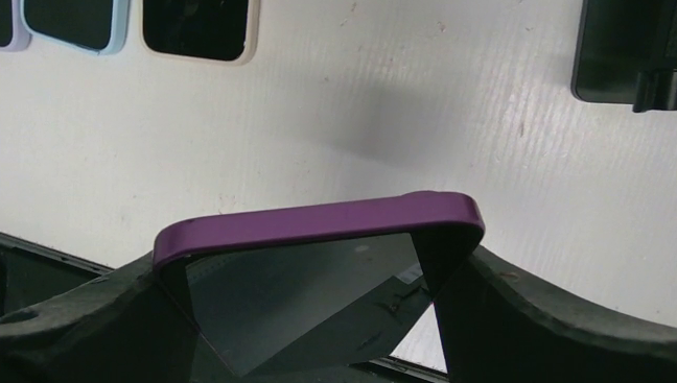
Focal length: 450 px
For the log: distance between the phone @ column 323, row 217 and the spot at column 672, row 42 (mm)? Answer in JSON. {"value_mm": 166}
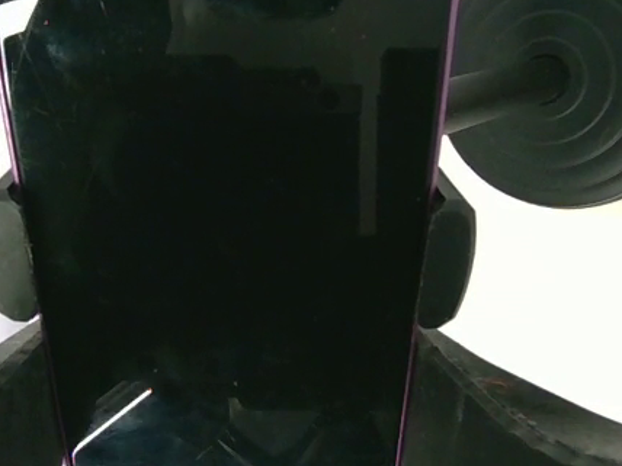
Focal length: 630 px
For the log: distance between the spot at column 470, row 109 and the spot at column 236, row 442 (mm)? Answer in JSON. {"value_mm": 153}
